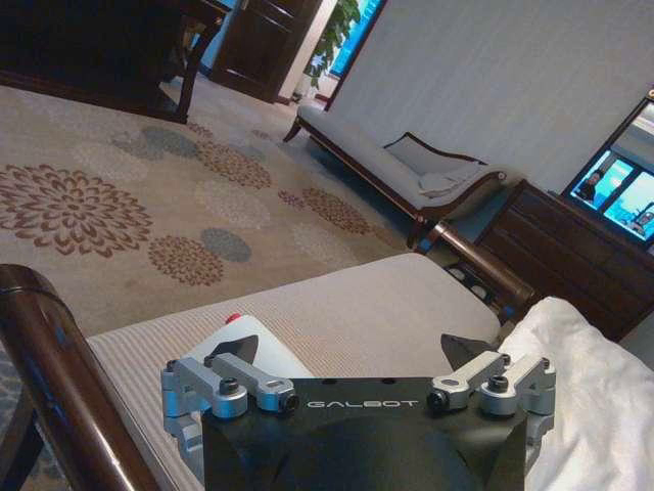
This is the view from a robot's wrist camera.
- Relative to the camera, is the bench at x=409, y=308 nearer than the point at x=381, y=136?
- Yes.
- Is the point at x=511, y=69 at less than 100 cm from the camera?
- No.
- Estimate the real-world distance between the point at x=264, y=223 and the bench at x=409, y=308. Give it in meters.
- ~1.158 m
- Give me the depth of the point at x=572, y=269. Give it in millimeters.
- Roughly 2713 mm from the viewpoint.
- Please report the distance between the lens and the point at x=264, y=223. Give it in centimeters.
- 217.9 cm from the camera.
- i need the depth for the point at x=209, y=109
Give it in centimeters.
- Maybe 317.8 cm.
